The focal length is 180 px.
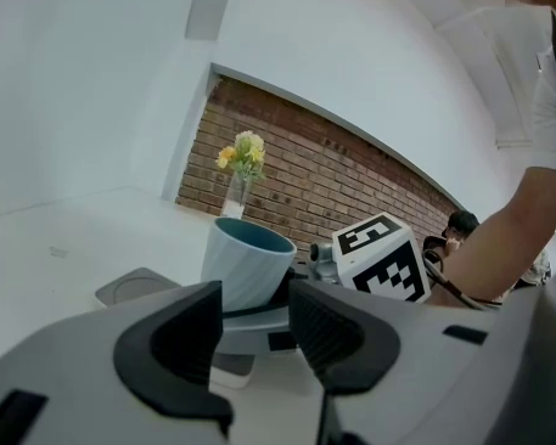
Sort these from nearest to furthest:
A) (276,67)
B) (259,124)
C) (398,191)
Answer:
(276,67)
(259,124)
(398,191)

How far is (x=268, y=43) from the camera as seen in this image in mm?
632

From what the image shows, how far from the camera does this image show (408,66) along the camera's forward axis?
894 millimetres

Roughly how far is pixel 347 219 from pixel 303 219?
0.319 metres

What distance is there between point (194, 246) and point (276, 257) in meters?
0.311

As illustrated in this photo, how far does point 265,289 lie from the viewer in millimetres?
144

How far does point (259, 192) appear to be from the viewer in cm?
96.2

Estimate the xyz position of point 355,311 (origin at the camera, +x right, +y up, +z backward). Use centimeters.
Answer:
(3.5, -4.1, -7.8)

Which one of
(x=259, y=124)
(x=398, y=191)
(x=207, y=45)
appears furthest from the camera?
(x=398, y=191)

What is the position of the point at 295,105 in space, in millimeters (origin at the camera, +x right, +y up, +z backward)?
(106, 642, -889)

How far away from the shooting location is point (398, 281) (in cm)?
11.4

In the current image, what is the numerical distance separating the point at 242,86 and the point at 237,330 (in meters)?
1.030

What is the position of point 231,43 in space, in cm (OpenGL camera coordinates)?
(-19.4, 81.2, -58.6)

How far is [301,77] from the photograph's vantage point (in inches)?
28.66

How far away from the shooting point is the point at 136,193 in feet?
1.832

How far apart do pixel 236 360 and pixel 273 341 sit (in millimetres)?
58

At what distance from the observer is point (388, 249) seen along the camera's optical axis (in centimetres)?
11.1

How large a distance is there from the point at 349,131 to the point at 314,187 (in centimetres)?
42.2

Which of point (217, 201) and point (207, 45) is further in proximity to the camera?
point (217, 201)

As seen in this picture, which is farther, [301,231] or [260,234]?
[301,231]

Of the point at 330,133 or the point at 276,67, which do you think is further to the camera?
the point at 330,133

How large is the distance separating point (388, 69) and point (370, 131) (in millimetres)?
493

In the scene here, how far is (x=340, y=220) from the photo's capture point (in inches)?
45.84
